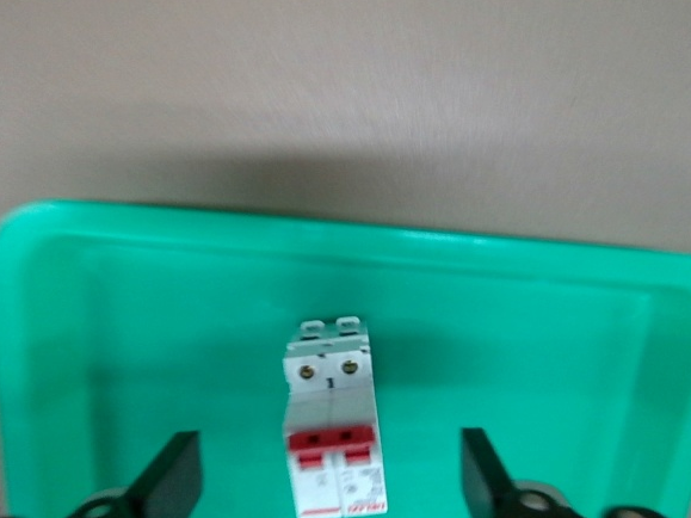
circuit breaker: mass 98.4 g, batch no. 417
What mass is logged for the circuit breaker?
The logged mass is 98.4 g.
Work out which of the circuit breaker at (329, 430) and the green tray at (154, 294) is closer to the camera.
circuit breaker
The spot at (105, 44) is how far from the camera in cm? Number only.
20.3
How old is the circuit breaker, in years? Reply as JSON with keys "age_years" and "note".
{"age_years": null, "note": "can't tell the age from the photo"}
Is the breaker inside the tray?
Yes, it is.
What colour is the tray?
The tray is green.
